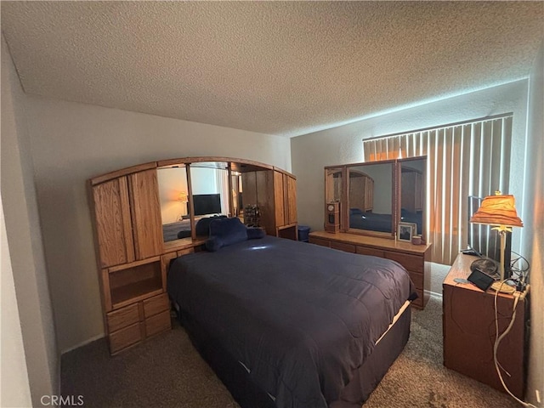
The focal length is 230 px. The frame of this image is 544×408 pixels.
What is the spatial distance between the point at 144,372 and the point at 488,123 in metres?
4.10

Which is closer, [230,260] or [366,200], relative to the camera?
[230,260]

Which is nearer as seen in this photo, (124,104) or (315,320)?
(315,320)

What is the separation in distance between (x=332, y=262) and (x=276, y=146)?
2648 mm

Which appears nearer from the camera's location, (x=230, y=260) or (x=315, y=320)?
(x=315, y=320)

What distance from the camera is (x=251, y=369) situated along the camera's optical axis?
137 cm

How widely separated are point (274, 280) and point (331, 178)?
7.85ft

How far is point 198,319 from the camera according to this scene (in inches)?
77.8

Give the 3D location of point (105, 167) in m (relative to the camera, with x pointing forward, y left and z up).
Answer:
(2.44, 1.77, 0.38)

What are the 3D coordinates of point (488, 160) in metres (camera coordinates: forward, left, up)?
(2.46, -2.31, 0.47)

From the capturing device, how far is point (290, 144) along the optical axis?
179 inches

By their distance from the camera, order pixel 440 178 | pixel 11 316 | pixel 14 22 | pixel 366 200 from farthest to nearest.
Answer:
pixel 366 200 > pixel 440 178 > pixel 14 22 > pixel 11 316

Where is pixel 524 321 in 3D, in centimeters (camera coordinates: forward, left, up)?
(156, -172, -80)

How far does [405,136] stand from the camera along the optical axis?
9.91 feet

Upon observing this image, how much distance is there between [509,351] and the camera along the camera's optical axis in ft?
5.27

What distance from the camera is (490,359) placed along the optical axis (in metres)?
1.68

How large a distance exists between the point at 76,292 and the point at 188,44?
2.55 m

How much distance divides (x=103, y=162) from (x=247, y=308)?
2.17 m

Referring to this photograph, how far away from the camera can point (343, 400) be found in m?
1.41

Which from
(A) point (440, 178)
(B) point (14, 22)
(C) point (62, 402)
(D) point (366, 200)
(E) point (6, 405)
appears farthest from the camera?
(D) point (366, 200)

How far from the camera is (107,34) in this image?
1.33 metres

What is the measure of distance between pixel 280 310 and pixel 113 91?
2.34 metres

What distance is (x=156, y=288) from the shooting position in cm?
252
